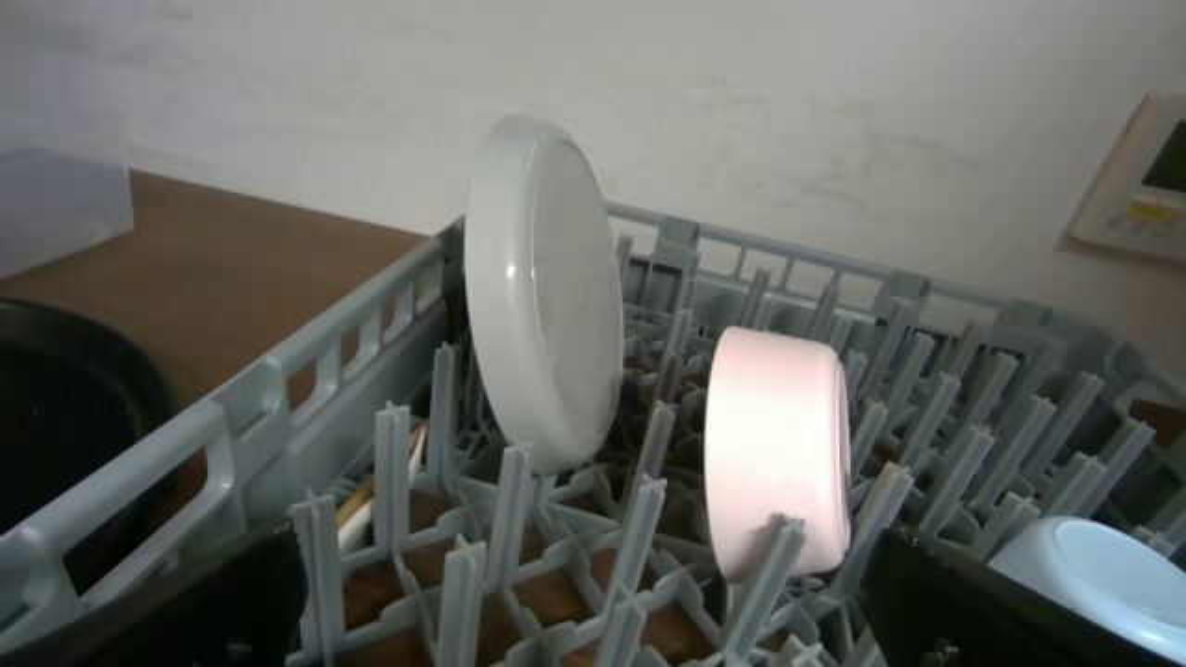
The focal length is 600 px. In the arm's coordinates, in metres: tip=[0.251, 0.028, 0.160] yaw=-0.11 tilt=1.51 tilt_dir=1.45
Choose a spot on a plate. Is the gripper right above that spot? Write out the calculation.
Plate: pixel (543, 288)
Going straight down, the gripper lands: below the picture
Offset right in the picture ~ -0.014 m
Offset up in the picture ~ 0.159 m
Picture right, in the arm's axes = (cos(yaw), sin(yaw)) = (cos(-0.11), sin(-0.11)) = (0.994, -0.110)
Picture up, in the arm's axes = (-sin(yaw), cos(yaw)) = (0.110, 0.994)
Move = offset right * picture right + offset up * picture up = -0.014 * (0.994, -0.110) + 0.159 * (0.110, 0.994) = (0.004, 0.160) m
New position = tip + move = (0.251, 0.028) + (0.004, 0.160) = (0.255, 0.188) m
Distance to move = sqrt(0.004**2 + 0.160**2) = 0.160 m
Lined up (within 0.02 m)? 0.160 >= 0.02, so no
